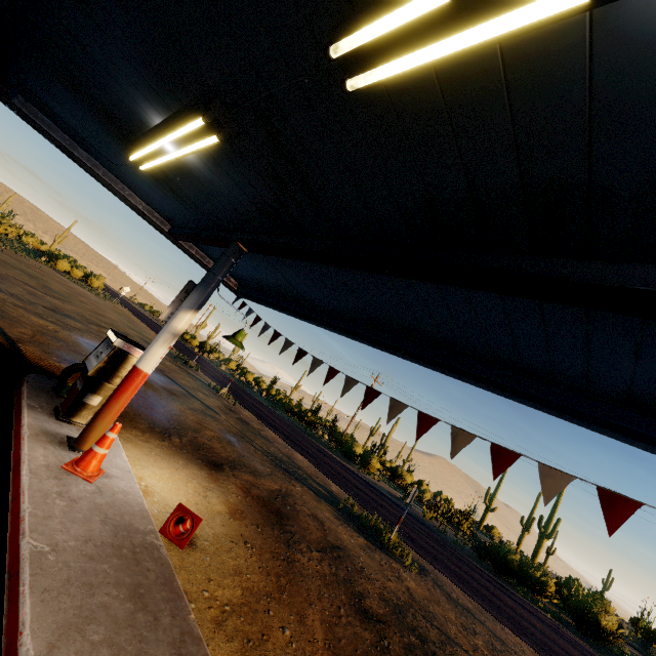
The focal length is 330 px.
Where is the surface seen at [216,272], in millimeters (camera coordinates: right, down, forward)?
(-1838, -923, 5422)

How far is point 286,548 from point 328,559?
1.14 meters

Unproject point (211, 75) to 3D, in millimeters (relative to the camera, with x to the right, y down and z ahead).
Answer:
(-954, -2072, 2689)

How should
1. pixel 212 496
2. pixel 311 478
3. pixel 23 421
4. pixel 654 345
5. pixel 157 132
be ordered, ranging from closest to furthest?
1. pixel 654 345
2. pixel 157 132
3. pixel 23 421
4. pixel 212 496
5. pixel 311 478

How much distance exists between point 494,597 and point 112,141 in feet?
55.4

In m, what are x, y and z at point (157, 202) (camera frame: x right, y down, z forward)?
(-3.67, -2.70, 7.05)

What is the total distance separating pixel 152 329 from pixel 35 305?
24034mm

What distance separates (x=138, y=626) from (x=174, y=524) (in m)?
1.83

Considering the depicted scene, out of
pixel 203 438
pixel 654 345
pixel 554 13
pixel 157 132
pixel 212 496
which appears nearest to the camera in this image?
pixel 554 13

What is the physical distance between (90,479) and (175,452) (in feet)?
10.3

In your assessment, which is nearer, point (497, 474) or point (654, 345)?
point (654, 345)

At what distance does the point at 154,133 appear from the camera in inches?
167

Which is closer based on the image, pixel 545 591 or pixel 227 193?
pixel 227 193

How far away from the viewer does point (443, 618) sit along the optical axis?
280 inches

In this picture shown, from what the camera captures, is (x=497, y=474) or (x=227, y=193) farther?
(x=227, y=193)

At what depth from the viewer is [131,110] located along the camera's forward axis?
13.2ft

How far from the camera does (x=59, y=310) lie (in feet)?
49.4

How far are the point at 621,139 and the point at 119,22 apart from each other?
148 inches

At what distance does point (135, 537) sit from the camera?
379 centimetres

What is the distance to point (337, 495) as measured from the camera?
1223 cm

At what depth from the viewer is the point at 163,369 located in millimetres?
16172

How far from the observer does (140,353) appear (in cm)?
559

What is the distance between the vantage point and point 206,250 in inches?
330
